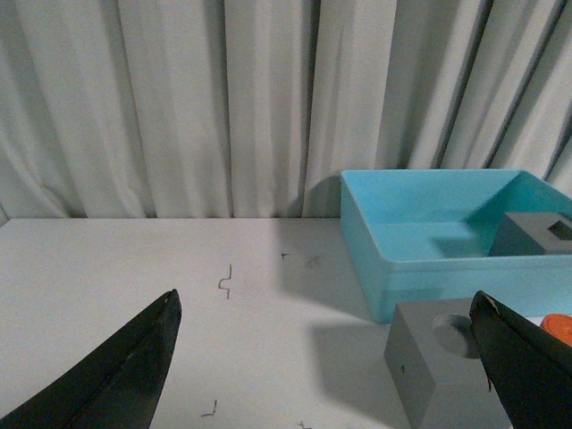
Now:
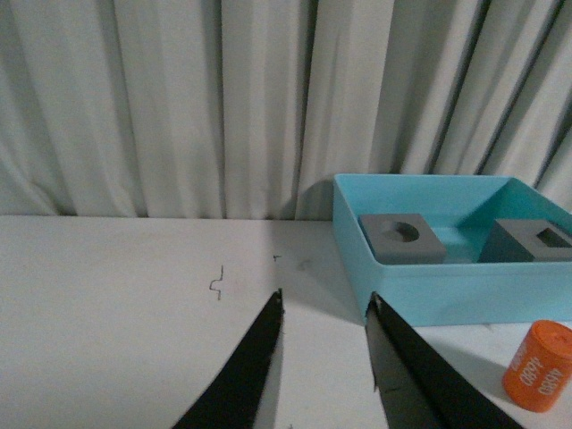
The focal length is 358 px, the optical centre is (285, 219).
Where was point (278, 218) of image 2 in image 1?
[285, 216]
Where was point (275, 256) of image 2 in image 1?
[283, 254]
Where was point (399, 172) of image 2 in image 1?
[407, 167]
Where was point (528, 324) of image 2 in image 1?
[539, 318]
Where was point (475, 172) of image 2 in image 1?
[484, 166]
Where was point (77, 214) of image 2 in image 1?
[87, 216]
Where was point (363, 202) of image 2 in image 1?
[370, 198]
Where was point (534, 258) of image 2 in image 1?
[545, 251]
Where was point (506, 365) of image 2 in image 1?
hidden
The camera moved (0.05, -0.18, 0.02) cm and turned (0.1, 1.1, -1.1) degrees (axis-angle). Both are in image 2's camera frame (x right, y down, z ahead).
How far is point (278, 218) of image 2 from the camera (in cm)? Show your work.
In image 1: (285, 216)
Lens distortion: small
Corrected for the turn = (285, 216) rotated by (-0.1, -1.1, 1.1) degrees = (278, 217)
Shift in y = 217 − 218 = -1 px, too small to triangulate
Estimated depth ≈ 63.7 cm
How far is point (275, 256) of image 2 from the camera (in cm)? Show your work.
In image 1: (283, 254)
Lens distortion: small
Corrected for the turn = (283, 254) rotated by (-0.1, -1.1, 1.1) degrees = (275, 255)
Shift in y = 255 − 256 = -1 px, too small to triangulate
Estimated depth ≈ 54.5 cm
